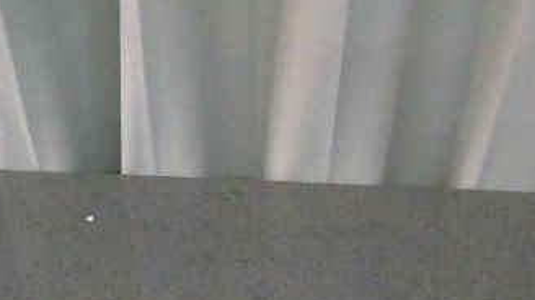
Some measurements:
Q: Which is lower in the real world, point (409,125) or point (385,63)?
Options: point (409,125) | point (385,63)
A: point (409,125)
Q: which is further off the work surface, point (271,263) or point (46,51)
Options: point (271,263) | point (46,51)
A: point (46,51)
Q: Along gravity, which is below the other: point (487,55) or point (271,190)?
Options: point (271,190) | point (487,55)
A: point (271,190)
